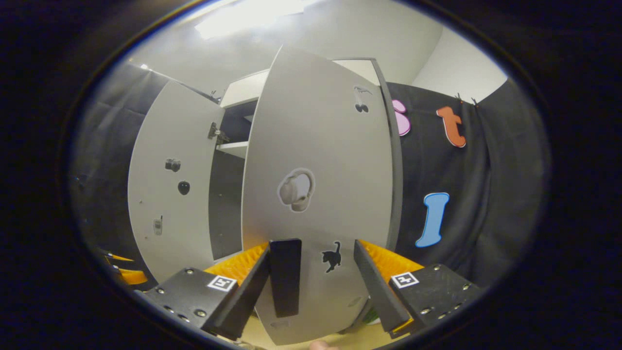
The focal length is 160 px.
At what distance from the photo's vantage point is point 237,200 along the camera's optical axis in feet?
1.891

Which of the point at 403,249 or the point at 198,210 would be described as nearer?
the point at 198,210

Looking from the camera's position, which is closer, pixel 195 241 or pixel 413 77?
pixel 195 241

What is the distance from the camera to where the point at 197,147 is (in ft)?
1.192

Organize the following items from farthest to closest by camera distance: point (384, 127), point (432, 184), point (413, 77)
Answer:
point (413, 77) → point (432, 184) → point (384, 127)

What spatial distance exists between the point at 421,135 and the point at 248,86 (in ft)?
2.596

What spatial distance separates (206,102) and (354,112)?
0.448 meters

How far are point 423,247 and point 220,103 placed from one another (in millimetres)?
1170

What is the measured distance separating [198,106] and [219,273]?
0.492 metres

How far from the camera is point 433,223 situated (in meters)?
0.570

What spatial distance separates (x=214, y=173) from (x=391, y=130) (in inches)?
21.12

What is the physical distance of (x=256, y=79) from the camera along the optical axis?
1.378 ft

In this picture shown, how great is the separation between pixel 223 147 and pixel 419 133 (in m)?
0.856

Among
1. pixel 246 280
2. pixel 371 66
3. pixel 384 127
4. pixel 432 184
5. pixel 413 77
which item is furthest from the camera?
pixel 413 77

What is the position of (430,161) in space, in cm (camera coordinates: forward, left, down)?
(59.0, -57.5, -9.6)

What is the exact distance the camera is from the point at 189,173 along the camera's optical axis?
13.49 inches

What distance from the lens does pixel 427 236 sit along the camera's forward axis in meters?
0.573

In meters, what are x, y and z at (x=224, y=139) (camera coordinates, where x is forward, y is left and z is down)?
(0.478, 0.308, -0.159)

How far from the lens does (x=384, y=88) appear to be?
302 millimetres

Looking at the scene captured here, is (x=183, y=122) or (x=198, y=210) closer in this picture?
(x=183, y=122)

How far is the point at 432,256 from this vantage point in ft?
1.795

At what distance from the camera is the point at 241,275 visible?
0.267 ft

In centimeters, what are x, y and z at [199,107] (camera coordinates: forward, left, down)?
(33.7, 33.9, -24.7)
